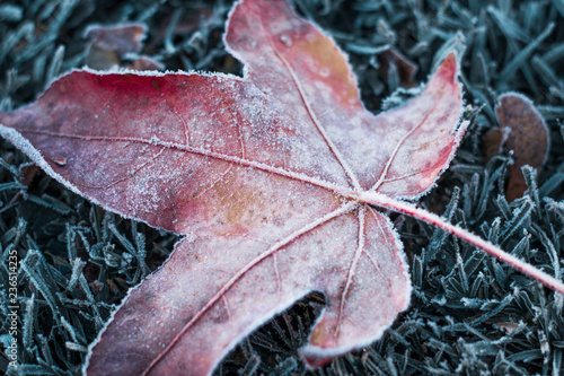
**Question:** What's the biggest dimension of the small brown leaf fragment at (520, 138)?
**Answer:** That's around 1.0 in.

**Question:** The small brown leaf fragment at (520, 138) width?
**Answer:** It's about 0.6 in across.

